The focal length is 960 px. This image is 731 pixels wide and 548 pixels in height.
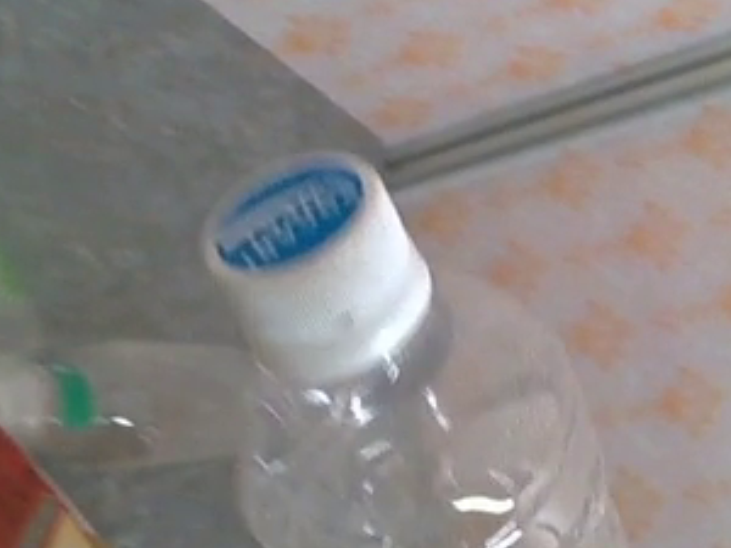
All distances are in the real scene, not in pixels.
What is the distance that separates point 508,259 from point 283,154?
23.7 cm

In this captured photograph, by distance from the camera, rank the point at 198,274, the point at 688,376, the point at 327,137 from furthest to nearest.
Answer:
the point at 327,137 → the point at 688,376 → the point at 198,274

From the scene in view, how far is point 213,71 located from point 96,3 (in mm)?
111

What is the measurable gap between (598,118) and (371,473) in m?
0.71

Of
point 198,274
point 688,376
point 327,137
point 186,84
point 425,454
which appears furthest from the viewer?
point 327,137

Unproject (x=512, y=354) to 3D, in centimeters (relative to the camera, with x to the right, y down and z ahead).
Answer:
(2.5, 1.4, 16.3)

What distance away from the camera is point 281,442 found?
0.16 metres

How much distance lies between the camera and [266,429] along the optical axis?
0.543ft

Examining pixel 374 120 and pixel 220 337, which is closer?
pixel 220 337

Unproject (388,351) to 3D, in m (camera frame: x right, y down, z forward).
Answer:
(0.004, 0.012, 0.146)

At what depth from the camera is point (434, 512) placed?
0.16 metres

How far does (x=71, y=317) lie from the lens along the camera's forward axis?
482 millimetres

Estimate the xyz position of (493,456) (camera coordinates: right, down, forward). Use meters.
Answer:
(0.022, 0.031, 0.161)

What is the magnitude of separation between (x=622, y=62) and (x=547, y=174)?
114 mm

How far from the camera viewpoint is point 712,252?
29.64 inches

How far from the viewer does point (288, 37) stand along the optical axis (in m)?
0.73

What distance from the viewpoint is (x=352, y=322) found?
138 millimetres

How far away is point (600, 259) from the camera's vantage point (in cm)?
80.0

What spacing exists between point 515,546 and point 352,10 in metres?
0.59

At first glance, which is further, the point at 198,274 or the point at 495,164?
the point at 495,164

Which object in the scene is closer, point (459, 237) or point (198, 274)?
point (198, 274)

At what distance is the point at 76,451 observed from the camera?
418 millimetres

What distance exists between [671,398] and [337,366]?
0.64 m
